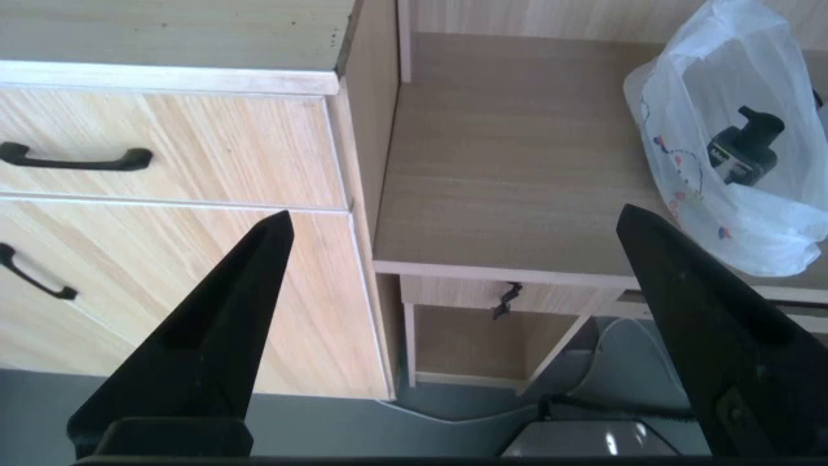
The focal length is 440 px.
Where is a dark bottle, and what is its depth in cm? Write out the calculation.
Position in the image: (743, 157)
Endpoints: (727, 128), (772, 167)
Apparent span = sqrt((772 - 727)**2 + (167 - 128)**2) = 60 px
True span ~ 6.1 cm
Distance = focal length * true span / apparent span = 440 * 6.1 / 60 = 44.7 cm
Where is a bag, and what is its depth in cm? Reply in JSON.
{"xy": [729, 69], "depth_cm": 60.3}
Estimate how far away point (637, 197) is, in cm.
56.1
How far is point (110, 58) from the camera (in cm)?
28.9
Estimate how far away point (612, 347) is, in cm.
117.8
